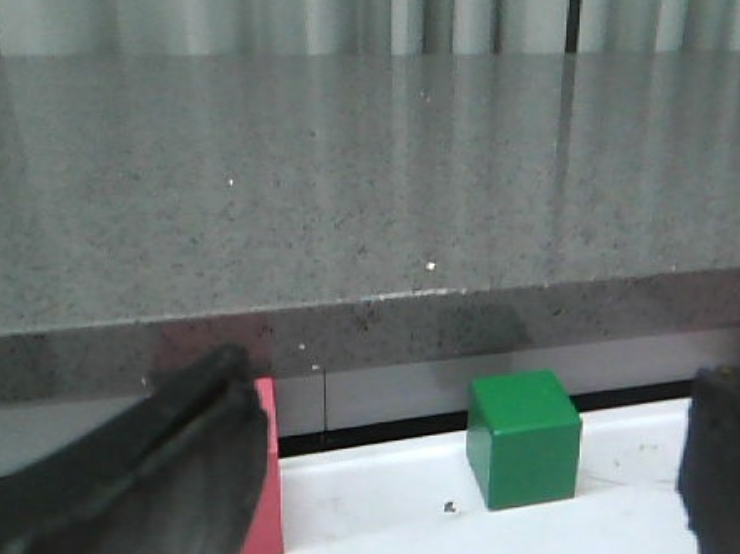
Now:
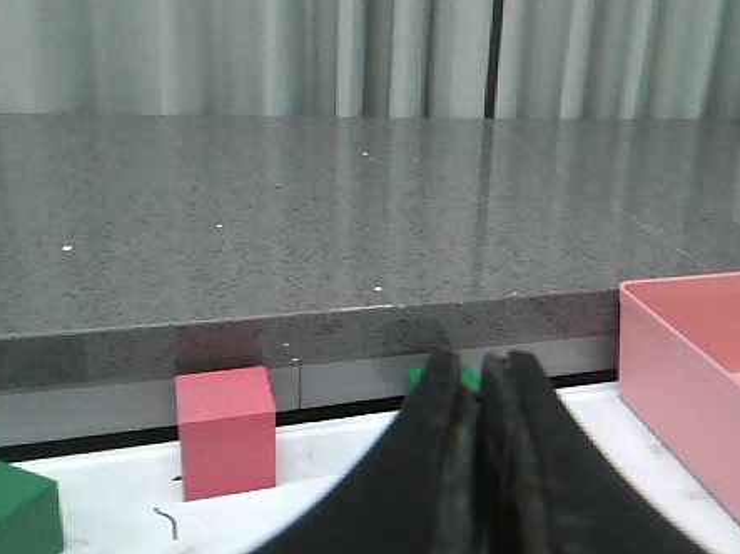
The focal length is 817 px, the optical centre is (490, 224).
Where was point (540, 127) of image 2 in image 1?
[632, 61]
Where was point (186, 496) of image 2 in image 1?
out of view
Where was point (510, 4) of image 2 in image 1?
out of view
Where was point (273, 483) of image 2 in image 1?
[280, 547]
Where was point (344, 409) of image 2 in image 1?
[386, 430]
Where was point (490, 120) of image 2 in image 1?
[572, 55]
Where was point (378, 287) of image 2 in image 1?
[431, 264]
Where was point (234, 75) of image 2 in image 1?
[272, 7]
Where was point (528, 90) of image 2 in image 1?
[617, 19]
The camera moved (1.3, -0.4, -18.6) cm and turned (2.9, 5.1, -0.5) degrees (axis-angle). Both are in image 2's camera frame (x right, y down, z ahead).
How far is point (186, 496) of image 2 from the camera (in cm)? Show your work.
In image 1: out of view, so can't triangulate
Depth by eye ≈ 53.8 cm
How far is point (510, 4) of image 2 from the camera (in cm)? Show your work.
In image 1: out of view, so can't triangulate
Depth by eye ≈ 126.0 cm
